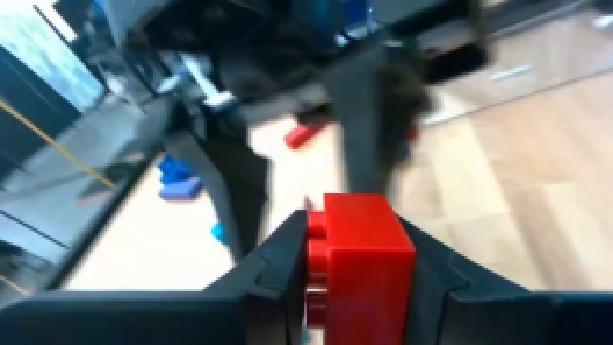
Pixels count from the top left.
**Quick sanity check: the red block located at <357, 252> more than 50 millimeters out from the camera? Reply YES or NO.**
YES.

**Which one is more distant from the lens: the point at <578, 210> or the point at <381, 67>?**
The point at <578, 210>.

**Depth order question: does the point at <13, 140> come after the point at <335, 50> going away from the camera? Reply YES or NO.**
YES.

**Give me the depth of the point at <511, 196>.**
Approx. 256 millimeters.

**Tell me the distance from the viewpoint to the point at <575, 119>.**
Approx. 287 millimeters.

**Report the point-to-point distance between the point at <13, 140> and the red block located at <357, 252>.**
Approx. 5234 millimeters.

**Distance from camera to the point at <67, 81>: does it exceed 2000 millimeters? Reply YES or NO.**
YES.

